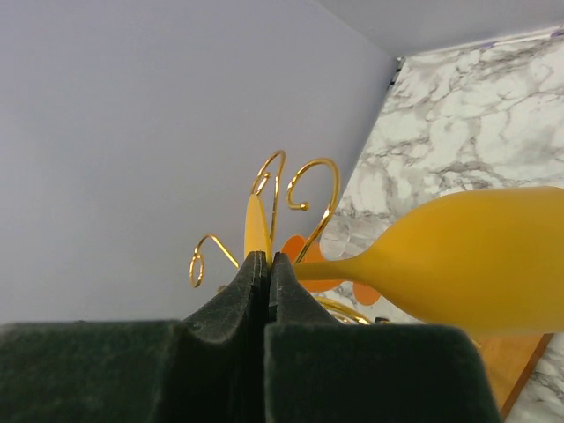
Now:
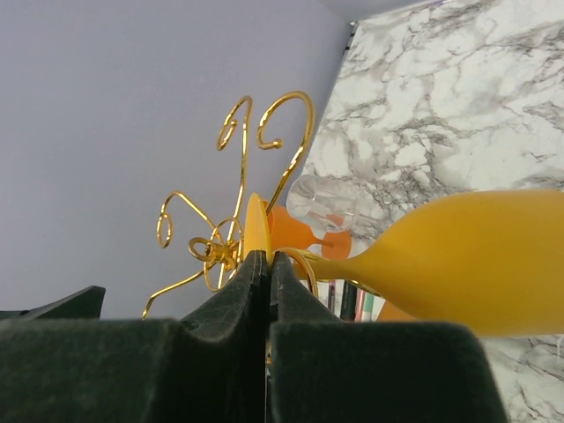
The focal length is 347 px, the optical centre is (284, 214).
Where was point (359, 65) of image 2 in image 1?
[404, 102]
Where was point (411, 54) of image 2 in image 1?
[458, 95]
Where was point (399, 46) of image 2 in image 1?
[446, 85]
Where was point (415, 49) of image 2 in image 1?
[462, 90]
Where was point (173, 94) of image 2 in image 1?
[218, 124]
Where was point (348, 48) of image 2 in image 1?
[393, 83]
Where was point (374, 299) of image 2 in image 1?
hidden
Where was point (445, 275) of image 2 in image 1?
moved
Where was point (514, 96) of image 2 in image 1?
out of view
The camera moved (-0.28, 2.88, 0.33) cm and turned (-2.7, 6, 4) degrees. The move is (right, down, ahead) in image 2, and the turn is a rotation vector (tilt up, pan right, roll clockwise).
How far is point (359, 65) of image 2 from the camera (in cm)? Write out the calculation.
Same point in image 1: (404, 102)
Lens distortion: small
With the camera's turn undone = (404, 102) rotated by (2.7, -6, -4) degrees = (358, 80)
Disparity in y = 80 − 65 = 15 px
Pixels from centre = 80 − 214 = -134 px
Depth = (focal length × move down − pixels from centre × move ahead) / disparity = (347 × 2.88 − (-134) × 0.33) / 15 = (999.36 − (-44.22)) / 15 = 1043.58 / 15 = 69.6 cm
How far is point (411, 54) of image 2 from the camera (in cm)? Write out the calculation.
Same point in image 1: (458, 95)
Lens distortion: small
With the camera's turn undone = (458, 95) rotated by (2.7, -6, -4) degrees = (408, 72)
Disparity in y = 72 − 54 = 18 px
Pixels from centre = 72 − 214 = -142 px
Depth = (focal length × move down − pixels from centre × move ahead) / disparity = (347 × 2.88 − (-142) × 0.33) / 18 = (999.36 − (-46.86)) / 18 = 1046.22 / 18 = 58.1 cm
